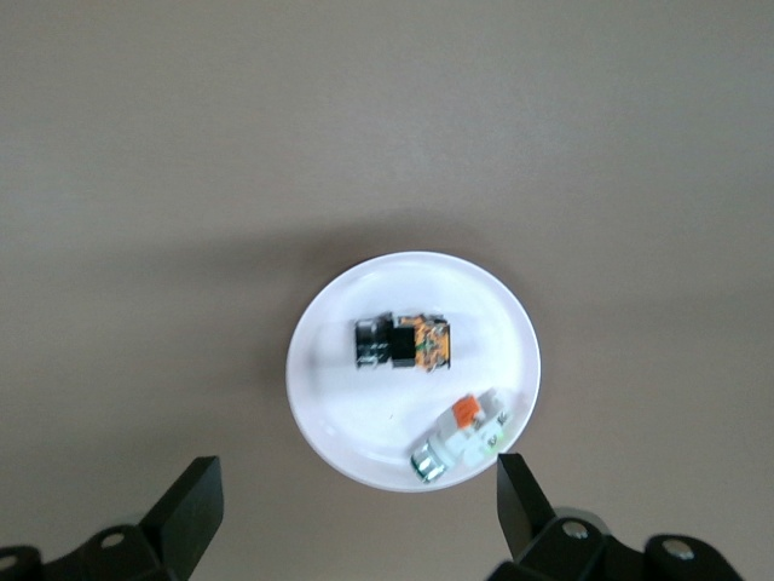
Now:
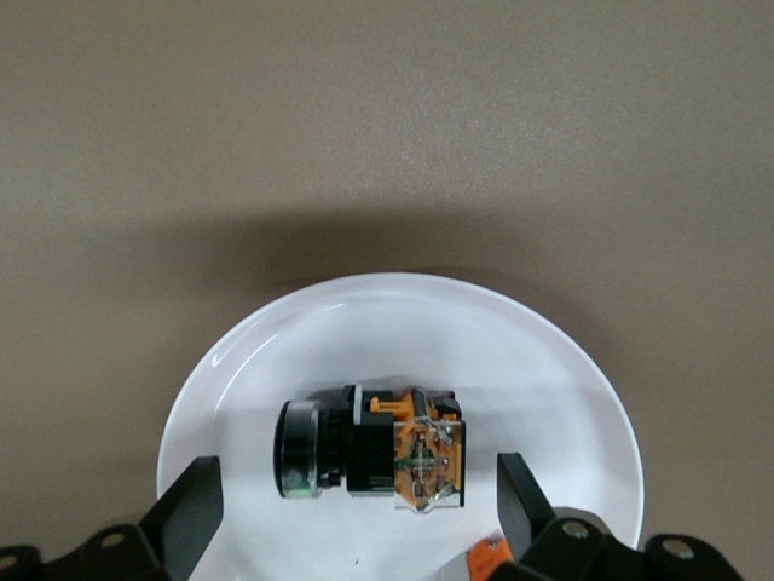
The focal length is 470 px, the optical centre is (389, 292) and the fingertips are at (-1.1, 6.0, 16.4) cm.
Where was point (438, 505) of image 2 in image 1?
[437, 368]
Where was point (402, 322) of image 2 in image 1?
[414, 279]
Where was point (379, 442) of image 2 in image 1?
[407, 336]
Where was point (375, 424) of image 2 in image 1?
[405, 327]
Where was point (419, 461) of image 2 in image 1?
[427, 345]
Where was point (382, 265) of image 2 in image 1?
[401, 249]
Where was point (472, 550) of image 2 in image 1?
[455, 404]
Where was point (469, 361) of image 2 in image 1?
[450, 299]
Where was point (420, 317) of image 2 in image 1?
[424, 275]
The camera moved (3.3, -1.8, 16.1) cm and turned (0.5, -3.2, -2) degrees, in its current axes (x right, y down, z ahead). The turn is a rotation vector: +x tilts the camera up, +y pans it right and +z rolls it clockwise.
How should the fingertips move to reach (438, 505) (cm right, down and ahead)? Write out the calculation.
In image 1: (437, 368)
Lens distortion: small
Corrected for the turn = (437, 368) rotated by (-0.5, 3.2, 2) degrees = (461, 375)
Parallax in y = 375 - 505 = -130 px
Pixels from centre = 375 - 292 = 83 px
Depth = (focal length * move down - pixels from centre * move ahead) / parallax = (470 * (-1.8) - 83 * 16.1) / (-130) = (-846 - 1336.3) / (-130) = -2182.3 / (-130) = 16.8 cm
Right of the camera = (x - centre x) * depth / focal length = (438 - 389) * 16.8 / 470 = 1.8 cm
Down from the camera = (y - centre y) * depth / focal length = (505 - 292) * 16.8 / 470 = 7.6 cm
Offset = (right, down, depth) - fingertips = (1.8, 7.6, 16.8) - (-1.1, 6.0, 16.4) = (2.9, 1.6, 0.4) cm
Between the fingers? maybe
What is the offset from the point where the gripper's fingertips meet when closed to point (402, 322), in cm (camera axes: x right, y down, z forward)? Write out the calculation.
In image 1: (414, 279)
Lens distortion: small
Corrected for the turn = (414, 279) rotated by (-0.5, 3.2, 2) degrees = (441, 284)
Parallax in x = 441 - 402 = 39 px
Pixels from centre = 441 - 389 = 52 px
Depth = (focal length * move right - pixels from centre * move ahead) / parallax = (470 * 3.3 - 52 * 16.1) / 39 = (1551 - 837.2) / 39 = 713.8 / 39 = 18.3 cm
Right of the camera = (x - centre x) * depth / focal length = (402 - 389) * 18.3 / 470 = 0.5 cm
Down from the camera = (y - centre y) * depth / focal length = (322 - 292) * 18.3 / 470 = 1.2 cm
Offset = (right, down, depth) - fingertips = (0.5, 1.2, 18.3) - (-1.1, 6.0, 16.4) = (1.6, -4.8, 1.9) cm
Between the fingers? no
